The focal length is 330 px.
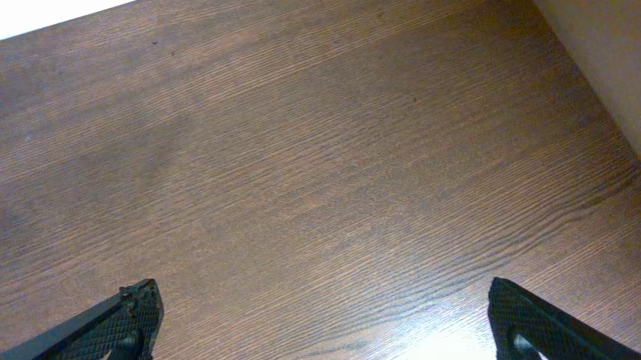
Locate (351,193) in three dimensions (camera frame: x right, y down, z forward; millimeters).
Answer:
(33, 15, 324)

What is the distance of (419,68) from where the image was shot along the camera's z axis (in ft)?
1.194

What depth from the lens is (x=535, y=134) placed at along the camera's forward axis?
35.7 centimetres

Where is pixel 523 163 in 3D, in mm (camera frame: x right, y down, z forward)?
(222, -16, 348)

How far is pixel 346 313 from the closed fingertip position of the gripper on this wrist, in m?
0.223

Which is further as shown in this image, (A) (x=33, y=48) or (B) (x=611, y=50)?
(B) (x=611, y=50)

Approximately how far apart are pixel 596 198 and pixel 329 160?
292 millimetres

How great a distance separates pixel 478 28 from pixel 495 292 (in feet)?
1.285

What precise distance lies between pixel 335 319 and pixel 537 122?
1.006ft

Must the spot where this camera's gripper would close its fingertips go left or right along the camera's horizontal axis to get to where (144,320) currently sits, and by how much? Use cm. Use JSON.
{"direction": "left", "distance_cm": 4.7}

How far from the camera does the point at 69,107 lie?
320 millimetres

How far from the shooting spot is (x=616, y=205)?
34.6 cm

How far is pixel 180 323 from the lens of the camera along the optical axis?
284 mm

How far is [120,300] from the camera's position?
0.080m

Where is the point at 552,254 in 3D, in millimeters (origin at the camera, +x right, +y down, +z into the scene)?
(239, 77, 327)

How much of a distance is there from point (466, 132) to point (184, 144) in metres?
0.294

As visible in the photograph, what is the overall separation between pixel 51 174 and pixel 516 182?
0.463m

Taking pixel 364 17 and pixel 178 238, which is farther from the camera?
pixel 364 17

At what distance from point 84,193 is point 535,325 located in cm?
35.3

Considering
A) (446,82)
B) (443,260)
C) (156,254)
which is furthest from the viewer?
(446,82)

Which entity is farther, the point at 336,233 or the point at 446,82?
the point at 446,82

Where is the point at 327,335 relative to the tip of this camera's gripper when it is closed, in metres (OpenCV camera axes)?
(0.009, 0.107, 0.197)

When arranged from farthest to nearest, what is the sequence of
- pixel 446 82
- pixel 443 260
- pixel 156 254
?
1. pixel 446 82
2. pixel 443 260
3. pixel 156 254

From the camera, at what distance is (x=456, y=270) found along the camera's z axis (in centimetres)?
31.5

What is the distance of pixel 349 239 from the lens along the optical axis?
1.026ft

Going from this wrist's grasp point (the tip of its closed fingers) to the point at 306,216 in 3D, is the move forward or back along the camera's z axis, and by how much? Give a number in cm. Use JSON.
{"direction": "forward", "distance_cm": 22.0}

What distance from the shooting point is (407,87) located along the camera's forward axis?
14.05 inches
